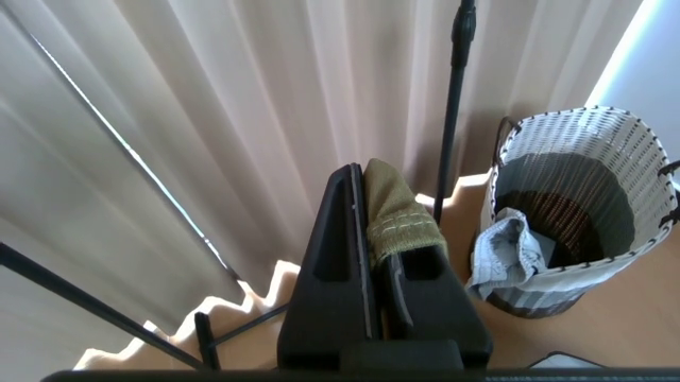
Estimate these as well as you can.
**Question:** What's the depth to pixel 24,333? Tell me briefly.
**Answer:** Its depth is about 851 mm.

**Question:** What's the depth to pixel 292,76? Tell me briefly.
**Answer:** Its depth is about 687 mm.

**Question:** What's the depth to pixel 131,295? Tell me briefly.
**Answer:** Its depth is about 894 mm.

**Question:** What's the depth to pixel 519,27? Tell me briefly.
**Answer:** Its depth is about 842 mm.

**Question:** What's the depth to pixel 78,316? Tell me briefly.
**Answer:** Its depth is about 880 mm.

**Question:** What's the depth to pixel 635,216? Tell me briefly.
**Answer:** Its depth is about 785 mm.

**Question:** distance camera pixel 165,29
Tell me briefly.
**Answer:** That's 519 mm.

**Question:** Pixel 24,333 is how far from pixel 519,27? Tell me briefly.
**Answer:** Straight line: 1429 mm.

